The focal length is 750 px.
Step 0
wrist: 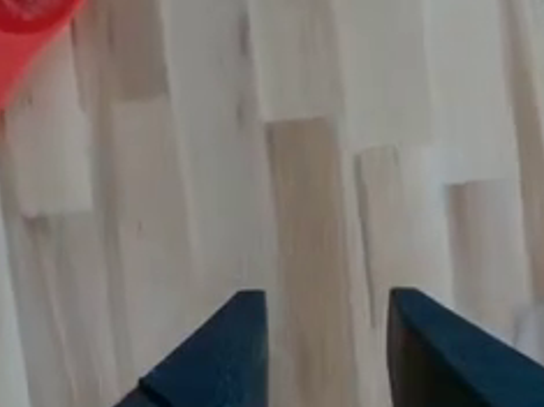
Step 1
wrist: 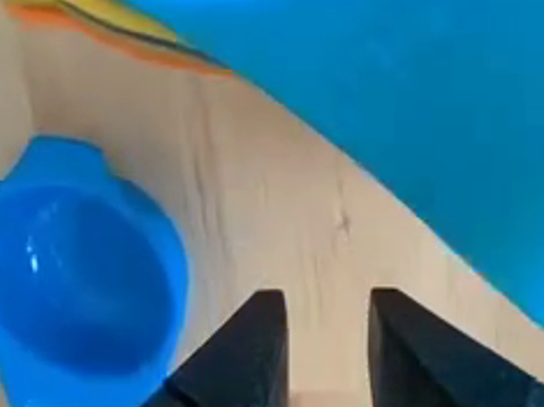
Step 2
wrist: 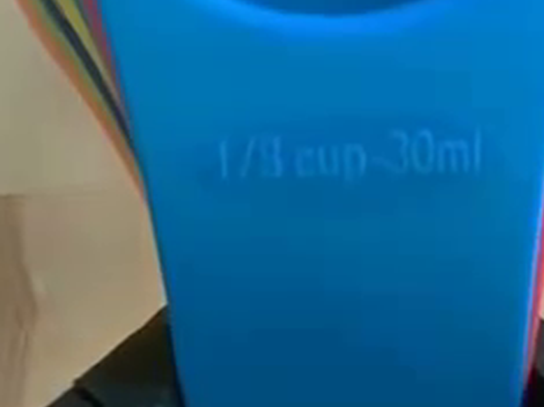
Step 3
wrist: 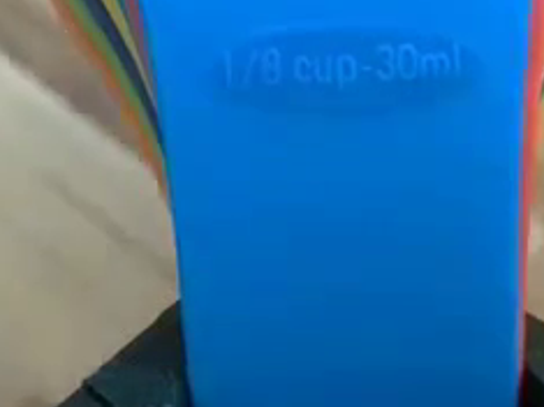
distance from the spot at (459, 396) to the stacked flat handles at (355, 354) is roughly 1.2 cm
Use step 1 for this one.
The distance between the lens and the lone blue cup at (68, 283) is 18.4 cm.
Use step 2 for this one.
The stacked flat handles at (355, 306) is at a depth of 7.3 cm.
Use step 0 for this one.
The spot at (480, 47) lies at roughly 39.3 cm from the camera.
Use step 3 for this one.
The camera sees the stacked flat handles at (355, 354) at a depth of 7.7 cm.
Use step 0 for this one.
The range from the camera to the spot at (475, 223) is 40.0 cm.
